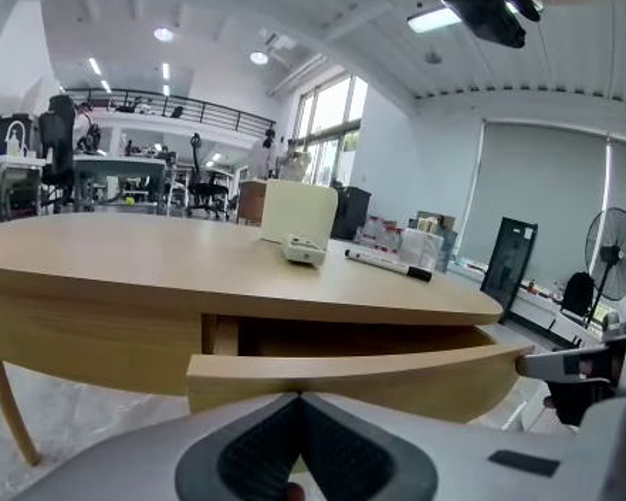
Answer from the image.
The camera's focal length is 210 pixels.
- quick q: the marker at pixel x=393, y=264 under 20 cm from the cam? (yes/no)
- no
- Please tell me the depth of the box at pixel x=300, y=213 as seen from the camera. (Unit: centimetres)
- about 35.4 cm
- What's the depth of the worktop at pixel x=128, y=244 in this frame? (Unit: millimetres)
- about 182 mm
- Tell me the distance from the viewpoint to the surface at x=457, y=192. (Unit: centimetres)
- about 280.7 cm
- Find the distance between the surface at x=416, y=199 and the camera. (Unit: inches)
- about 129.6 in
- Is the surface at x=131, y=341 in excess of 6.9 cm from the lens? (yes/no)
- yes
